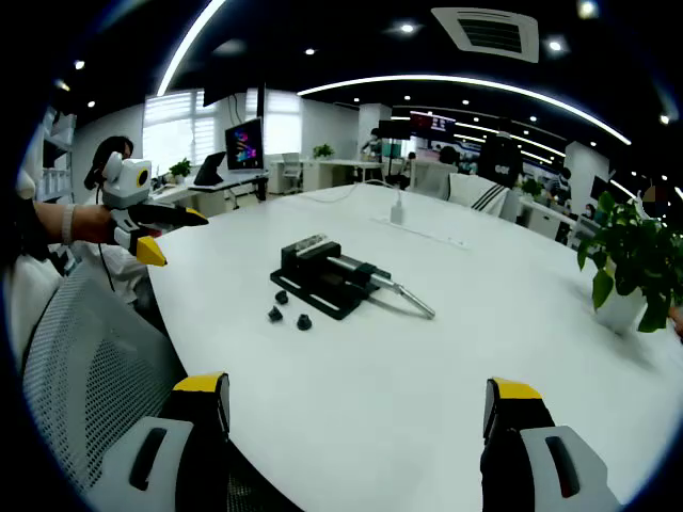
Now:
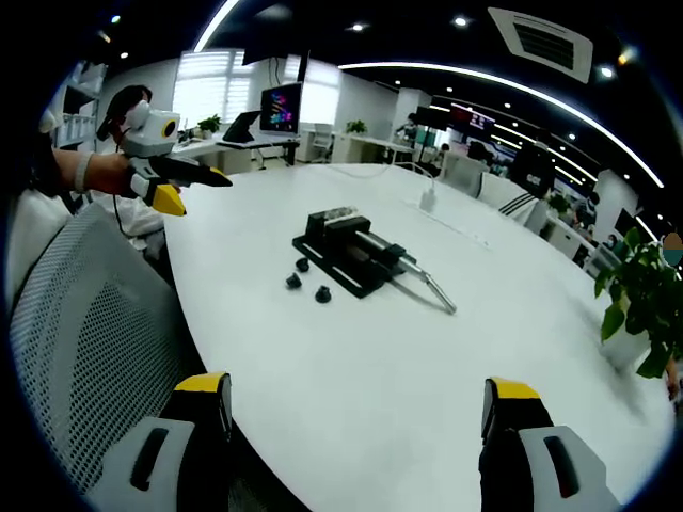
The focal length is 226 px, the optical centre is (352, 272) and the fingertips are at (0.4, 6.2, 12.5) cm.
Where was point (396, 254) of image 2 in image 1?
[367, 272]
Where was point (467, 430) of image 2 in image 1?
[466, 427]
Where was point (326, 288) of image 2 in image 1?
[305, 316]
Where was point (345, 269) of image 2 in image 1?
[322, 295]
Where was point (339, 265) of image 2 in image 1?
[316, 292]
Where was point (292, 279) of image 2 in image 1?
[274, 312]
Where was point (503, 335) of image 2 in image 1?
[488, 330]
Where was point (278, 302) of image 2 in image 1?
[263, 335]
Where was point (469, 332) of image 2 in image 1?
[452, 333]
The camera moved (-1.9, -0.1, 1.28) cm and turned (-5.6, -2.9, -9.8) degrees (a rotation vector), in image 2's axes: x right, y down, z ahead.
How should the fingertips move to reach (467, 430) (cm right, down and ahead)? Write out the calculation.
Match in image 1: (466, 427)
Lens distortion: too large to triangulate
Estimated depth ≈ 14.8 cm
Right of the camera ≈ 10.5 cm
Down from the camera ≈ 14.3 cm
Offset = (right, down, depth) − fingertips = (10.5, 14.3, 14.8) − (0.4, 6.2, 12.5) = (10.1, 8.1, 2.3) cm
Between the fingers? no
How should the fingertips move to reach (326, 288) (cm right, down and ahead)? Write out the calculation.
Match in image 1: (305, 316)
Lens distortion: too large to triangulate
Estimated depth ≈ 25.5 cm
Right of the camera = (x − centre x) × depth ÷ focal length = (326 − 352) × 25.5 ÷ 226 = -2.9 cm
Down from the camera = (y − centre y) × depth ÷ focal length = (288 − 272) × 25.5 ÷ 226 = 1.8 cm
Offset = (right, down, depth) − fingertips = (-2.9, 1.8, 25.5) − (0.4, 6.2, 12.5) = (-3.3, -4.4, 13.0) cm
Between the fingers? no
